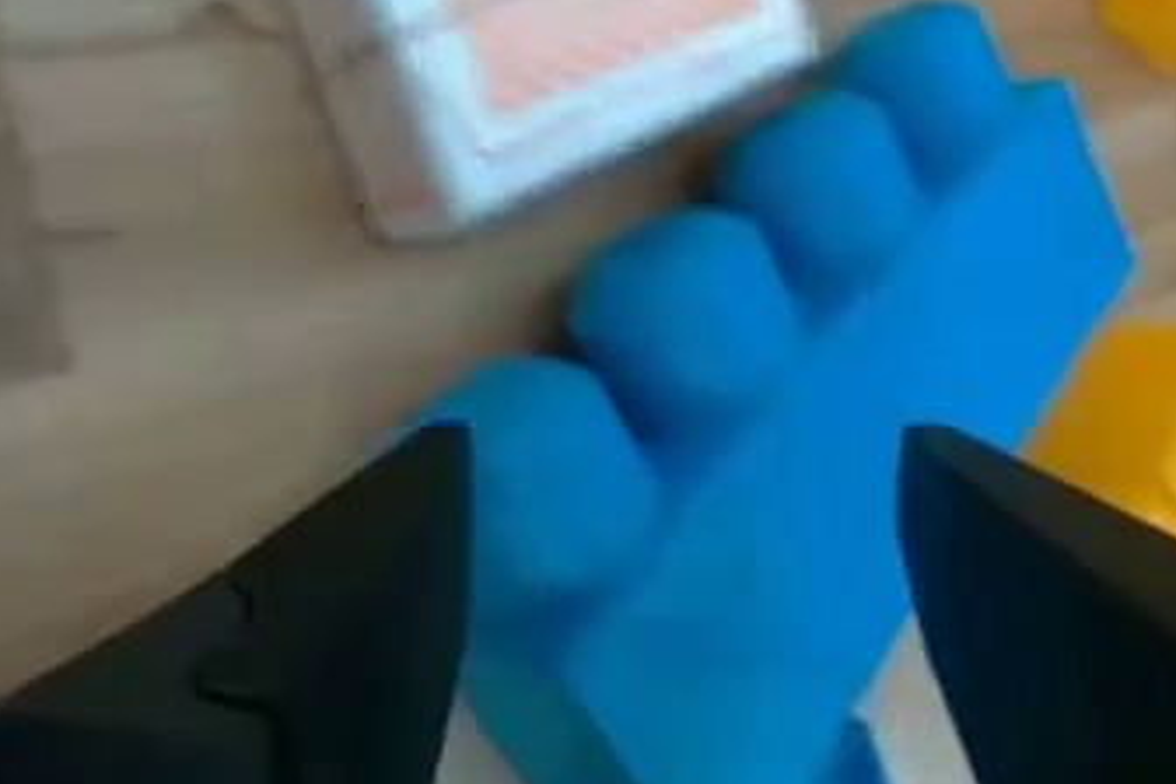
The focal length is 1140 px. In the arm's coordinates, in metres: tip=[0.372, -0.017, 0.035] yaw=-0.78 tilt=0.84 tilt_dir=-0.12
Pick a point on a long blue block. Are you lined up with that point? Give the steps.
Long blue block: at (873, 295)
Spot straight below the gripper: (604, 477)
Error right in the picture ≈ 0.045 m
Error up in the picture ≈ 0.022 m
Picture right, in the arm's axes = (cos(yaw), sin(yaw)) = (cos(-0.78), sin(-0.78)) = (0.711, -0.703)
Picture up, in the arm's axes = (-sin(yaw), cos(yaw)) = (0.703, 0.711)
Move = error right × picture right + error up × picture up = 0.045 × (0.711, -0.703) + 0.022 × (0.703, 0.711) = (0.047, -0.016) m
New position = tip + move = (0.372, -0.017) + (0.047, -0.016) = (0.419, -0.033) m
Distance to move = √(0.047² + (-0.016)²) = 0.050 m
Lined up (within 0.02 m)? 0.050 ≥ 0.02, so no
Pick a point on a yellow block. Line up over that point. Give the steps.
Yellow block: at (1160, 428)
Spot straight below the gripper: (604, 477)
Error right in the picture ≈ 0.134 m
Error up in the picture ≈ 0.004 m
Picture right, in the arm's axes = (cos(yaw), sin(yaw)) = (cos(-0.78), sin(-0.78)) = (0.711, -0.703)
Picture up, in the arm's axes = (-sin(yaw), cos(yaw)) = (0.703, 0.711)
Move = error right × picture right + error up × picture up = 0.134 × (0.711, -0.703) + 0.004 × (0.703, 0.711) = (0.098, -0.091) m
New position = tip + move = (0.372, -0.017) + (0.098, -0.091) = (0.470, -0.108) m
Distance to move = √(0.098² + (-0.091)²) = 0.134 m
Lined up to begin with (within 0.02 m)? 0.134 ≥ 0.02, so no
